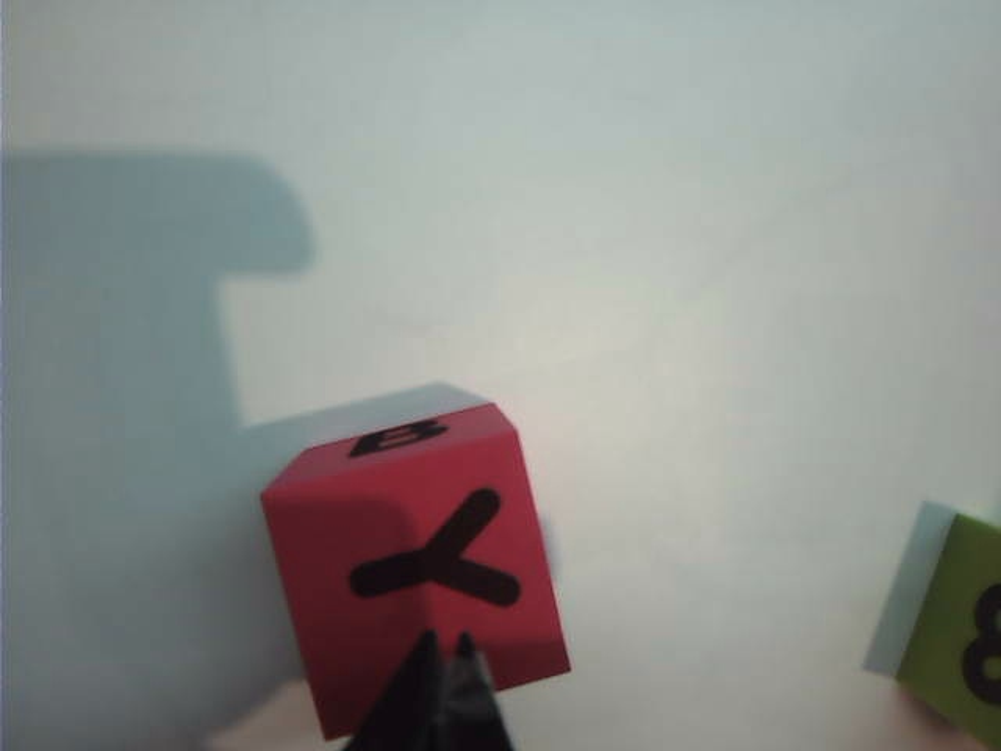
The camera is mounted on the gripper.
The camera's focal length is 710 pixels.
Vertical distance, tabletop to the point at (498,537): 5.1 centimetres
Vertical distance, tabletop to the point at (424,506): 5.1 centimetres
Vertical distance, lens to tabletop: 18.7 centimetres
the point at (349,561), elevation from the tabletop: 5.1 centimetres
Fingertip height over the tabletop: 9.4 centimetres
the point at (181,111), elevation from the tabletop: 0.0 centimetres
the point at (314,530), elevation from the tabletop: 5.1 centimetres
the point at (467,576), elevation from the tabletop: 5.1 centimetres
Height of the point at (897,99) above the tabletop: 0.0 centimetres
